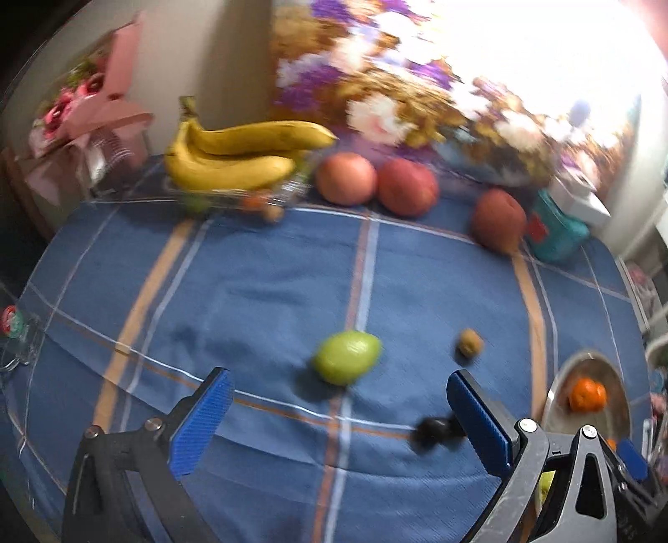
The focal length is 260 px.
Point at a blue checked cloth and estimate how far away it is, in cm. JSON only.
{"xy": [304, 460], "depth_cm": 16.2}
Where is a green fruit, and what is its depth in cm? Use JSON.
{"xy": [346, 355], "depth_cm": 18.0}
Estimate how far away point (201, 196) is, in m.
0.250
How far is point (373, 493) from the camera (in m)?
0.150
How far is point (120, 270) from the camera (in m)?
0.239
